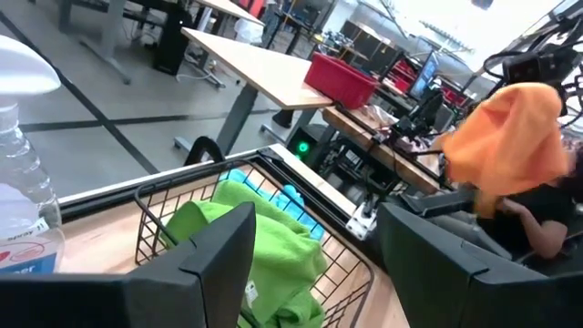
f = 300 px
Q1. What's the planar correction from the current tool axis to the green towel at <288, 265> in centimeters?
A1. Left: 1.7 cm / down: 18.3 cm

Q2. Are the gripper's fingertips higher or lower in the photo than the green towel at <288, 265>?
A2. Higher

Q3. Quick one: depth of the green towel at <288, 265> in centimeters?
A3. Approx. 36.3 cm

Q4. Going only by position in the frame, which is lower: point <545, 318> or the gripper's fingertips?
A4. Point <545, 318>

